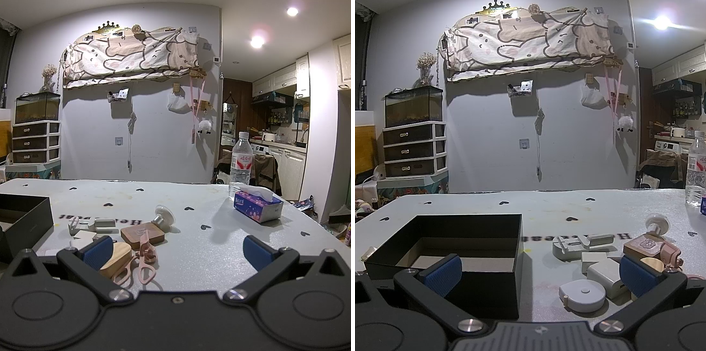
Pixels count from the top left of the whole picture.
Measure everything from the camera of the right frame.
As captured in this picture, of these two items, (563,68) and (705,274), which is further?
(563,68)

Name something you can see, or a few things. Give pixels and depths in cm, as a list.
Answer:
- round white tape measure [583, 295]: 25.3 cm
- white charger [607, 274]: 27.3 cm
- open black box [477, 249]: 39.7 cm
- fish tank [413, 107]: 114.9 cm

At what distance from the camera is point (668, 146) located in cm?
264.3

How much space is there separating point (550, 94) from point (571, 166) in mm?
423

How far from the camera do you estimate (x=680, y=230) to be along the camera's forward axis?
438mm

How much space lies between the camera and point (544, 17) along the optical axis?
1168 mm

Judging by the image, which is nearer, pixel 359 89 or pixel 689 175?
pixel 689 175

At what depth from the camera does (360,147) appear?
121.4cm

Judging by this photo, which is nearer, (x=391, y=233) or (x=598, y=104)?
(x=391, y=233)

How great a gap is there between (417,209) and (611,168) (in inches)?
41.71

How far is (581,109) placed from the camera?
1278 mm

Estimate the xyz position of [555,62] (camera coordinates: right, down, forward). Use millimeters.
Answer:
(128, -618, 1203)

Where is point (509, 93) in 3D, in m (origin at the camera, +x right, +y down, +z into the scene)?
(-0.116, -0.454, 1.265)

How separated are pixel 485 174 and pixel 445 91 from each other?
557 mm

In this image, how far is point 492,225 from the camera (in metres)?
0.394

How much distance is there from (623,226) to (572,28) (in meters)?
1.176

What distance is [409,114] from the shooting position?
115.5 cm

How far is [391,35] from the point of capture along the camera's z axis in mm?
1231
